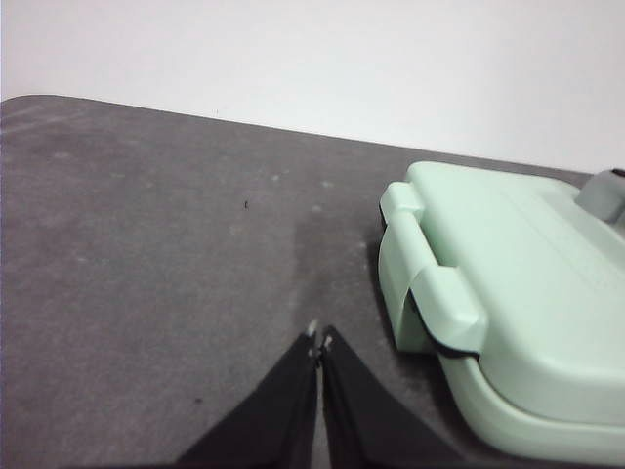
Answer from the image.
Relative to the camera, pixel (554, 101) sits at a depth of 71.4 cm.
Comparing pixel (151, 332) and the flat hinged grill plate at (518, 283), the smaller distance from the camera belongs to the flat hinged grill plate at (518, 283).
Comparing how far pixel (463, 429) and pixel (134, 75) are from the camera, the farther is pixel (134, 75).
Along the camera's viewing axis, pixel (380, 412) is 7.8 cm out.
